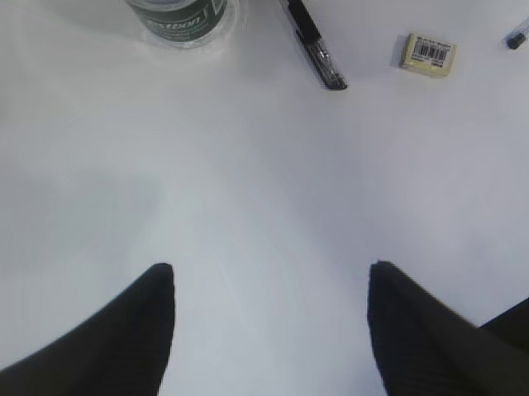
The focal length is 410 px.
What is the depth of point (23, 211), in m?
0.288
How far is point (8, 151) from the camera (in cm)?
28.5
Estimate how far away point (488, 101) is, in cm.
29.0
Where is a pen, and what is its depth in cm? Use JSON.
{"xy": [307, 32], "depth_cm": 27.9}
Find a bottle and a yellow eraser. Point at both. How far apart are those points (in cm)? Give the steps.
Bottle: pixel (188, 24), depth ~ 22.9 cm
Yellow eraser: pixel (428, 55), depth ~ 28.0 cm
Offset across the image ~ 15.5 cm
Depth offset = 28.0 - 22.9 = 5.1 cm
Total distance = sqrt(offset across the image**2 + depth offset**2) = sqrt(15.5**2 + 5.1**2) = 16.3 cm
